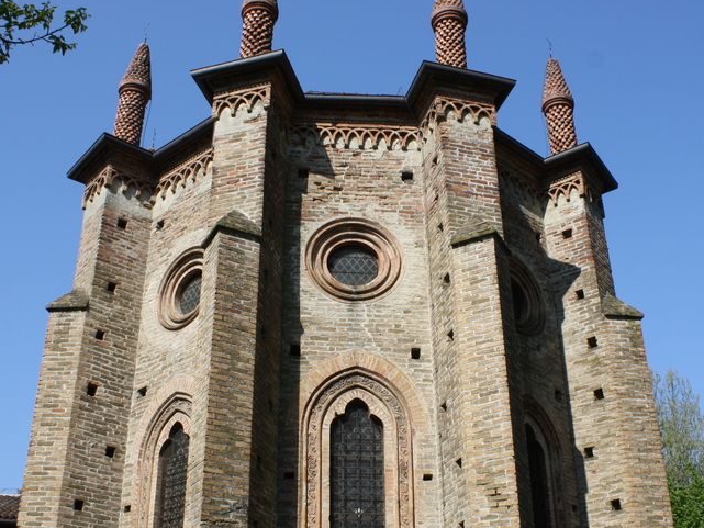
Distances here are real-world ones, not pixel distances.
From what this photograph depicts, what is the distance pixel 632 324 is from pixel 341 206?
6.03m

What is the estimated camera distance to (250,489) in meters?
13.2

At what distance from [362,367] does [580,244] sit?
571 cm

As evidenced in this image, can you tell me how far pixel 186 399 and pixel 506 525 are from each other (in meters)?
6.06

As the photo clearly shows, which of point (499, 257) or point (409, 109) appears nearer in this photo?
point (499, 257)

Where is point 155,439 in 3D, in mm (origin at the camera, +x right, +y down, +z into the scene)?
(-3497, 3126, 15946)

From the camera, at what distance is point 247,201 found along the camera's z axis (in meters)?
15.9

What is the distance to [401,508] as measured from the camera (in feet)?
47.4

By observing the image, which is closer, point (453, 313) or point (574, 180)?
point (453, 313)

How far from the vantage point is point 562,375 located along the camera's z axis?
17.2m

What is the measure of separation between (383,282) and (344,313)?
3.17ft

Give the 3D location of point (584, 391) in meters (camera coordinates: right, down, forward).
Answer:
(4.41, 2.41, 16.96)

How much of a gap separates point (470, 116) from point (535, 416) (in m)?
5.79

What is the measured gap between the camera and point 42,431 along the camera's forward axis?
630 inches

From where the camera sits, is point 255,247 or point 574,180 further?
point 574,180

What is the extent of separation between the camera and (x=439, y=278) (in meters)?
16.0

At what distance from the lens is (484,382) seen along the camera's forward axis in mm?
14041

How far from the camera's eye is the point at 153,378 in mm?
16717

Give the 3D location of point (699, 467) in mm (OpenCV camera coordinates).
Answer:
(12324, 7213, 31704)

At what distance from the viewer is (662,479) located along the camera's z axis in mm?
15696

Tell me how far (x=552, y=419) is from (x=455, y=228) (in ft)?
13.1
